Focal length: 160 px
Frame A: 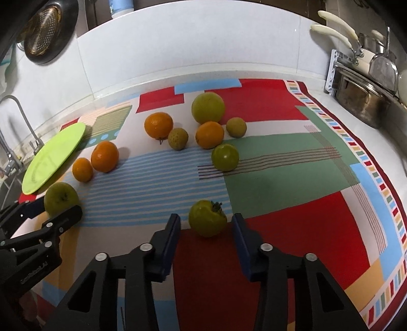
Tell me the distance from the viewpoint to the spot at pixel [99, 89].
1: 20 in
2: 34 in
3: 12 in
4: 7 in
3
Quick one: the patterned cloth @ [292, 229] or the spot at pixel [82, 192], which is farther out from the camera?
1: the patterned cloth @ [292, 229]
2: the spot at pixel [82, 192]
2
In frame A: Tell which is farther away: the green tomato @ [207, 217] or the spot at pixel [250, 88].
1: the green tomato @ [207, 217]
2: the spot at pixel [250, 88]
2
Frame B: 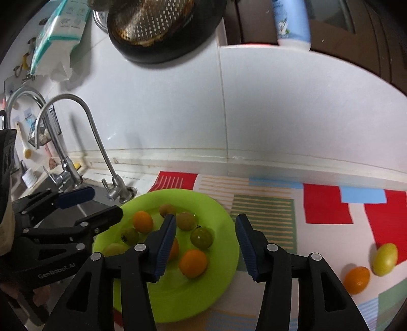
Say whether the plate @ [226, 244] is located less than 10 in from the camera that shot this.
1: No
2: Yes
2
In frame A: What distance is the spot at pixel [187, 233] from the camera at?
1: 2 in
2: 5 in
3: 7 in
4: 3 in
2
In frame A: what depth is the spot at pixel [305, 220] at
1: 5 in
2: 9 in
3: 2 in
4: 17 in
1
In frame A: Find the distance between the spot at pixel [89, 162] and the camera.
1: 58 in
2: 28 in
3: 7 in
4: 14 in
3
